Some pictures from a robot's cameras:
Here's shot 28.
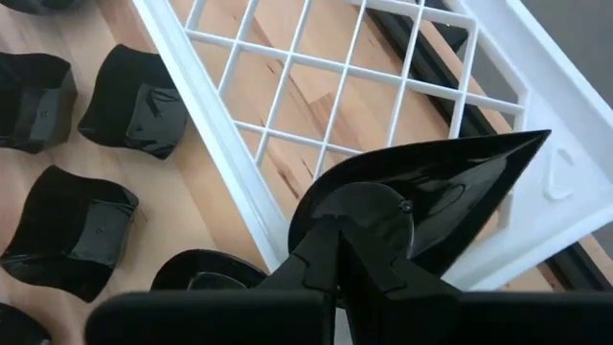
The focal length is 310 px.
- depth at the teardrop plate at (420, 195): 10.4 centimeters
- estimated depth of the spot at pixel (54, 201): 24.9 centimeters
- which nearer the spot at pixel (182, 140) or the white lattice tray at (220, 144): The white lattice tray at (220, 144)
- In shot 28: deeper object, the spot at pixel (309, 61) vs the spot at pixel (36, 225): The spot at pixel (36, 225)
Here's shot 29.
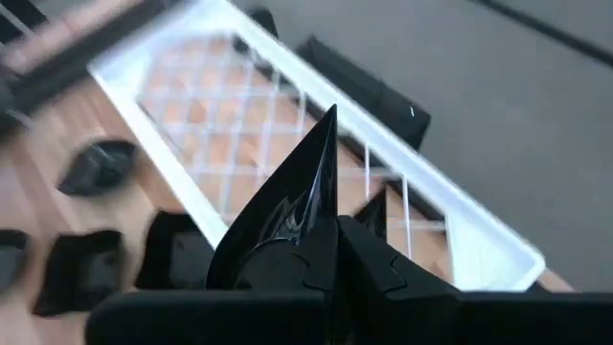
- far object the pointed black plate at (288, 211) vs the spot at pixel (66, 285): The spot at pixel (66, 285)
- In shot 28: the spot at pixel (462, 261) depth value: 11.1 centimeters
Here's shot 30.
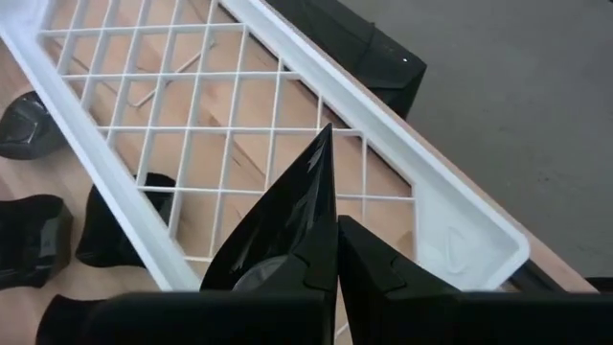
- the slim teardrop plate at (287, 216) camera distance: 11.9 centimeters
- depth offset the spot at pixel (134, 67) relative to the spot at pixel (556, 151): -86.0 centimeters
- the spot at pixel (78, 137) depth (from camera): 18.0 centimeters
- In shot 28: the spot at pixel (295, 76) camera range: 29.1 centimeters
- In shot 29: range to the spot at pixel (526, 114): 122.6 centimeters
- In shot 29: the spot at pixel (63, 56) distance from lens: 48.6 centimeters
